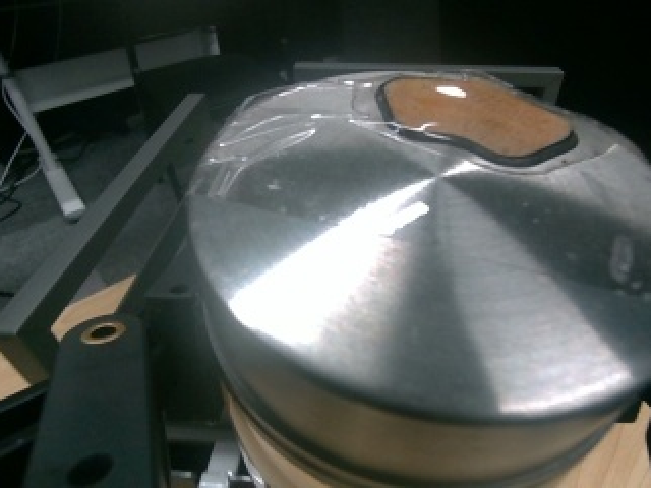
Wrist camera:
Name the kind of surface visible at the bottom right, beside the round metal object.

Light wood-look surface

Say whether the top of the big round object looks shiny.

Yes, it's shiny.

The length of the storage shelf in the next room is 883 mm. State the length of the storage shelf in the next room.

883 mm

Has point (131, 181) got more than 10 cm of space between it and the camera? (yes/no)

yes

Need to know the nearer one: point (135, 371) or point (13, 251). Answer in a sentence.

Comparing how far point (135, 371) and point (13, 251) are from the camera, the nearer is point (135, 371).

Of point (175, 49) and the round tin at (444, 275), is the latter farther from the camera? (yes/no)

no

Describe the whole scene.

A large, round, brushed-metal object fills much of the view, with a dark-edged orange-brown patch and clear plastic or tape on its top. A black part with a brass-coloured ring around a hole is at the lower left, and grey metal bars run behind. The background is dark, with a white leg-like support and some cables on a grey floor at the left.

